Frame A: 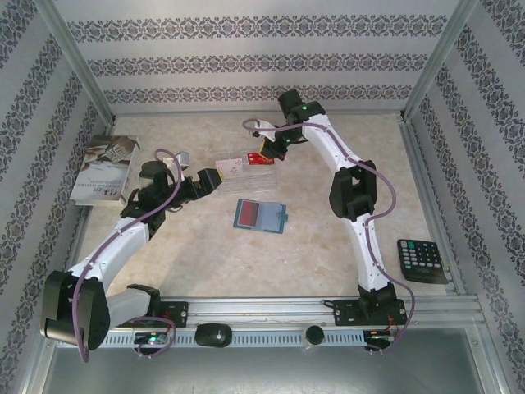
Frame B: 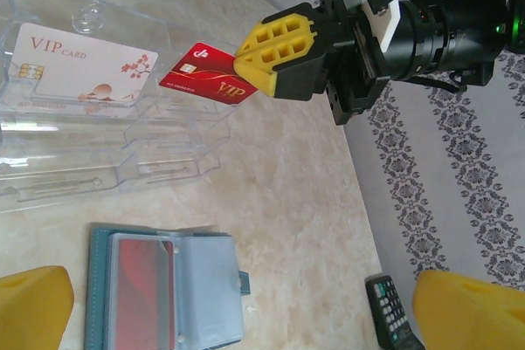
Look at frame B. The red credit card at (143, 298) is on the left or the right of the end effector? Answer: left
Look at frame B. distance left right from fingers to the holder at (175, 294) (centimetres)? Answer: 5.5 left
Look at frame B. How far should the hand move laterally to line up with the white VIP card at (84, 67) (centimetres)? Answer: 9.4 left
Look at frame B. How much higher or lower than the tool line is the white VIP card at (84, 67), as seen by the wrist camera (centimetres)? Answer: 3.3 up
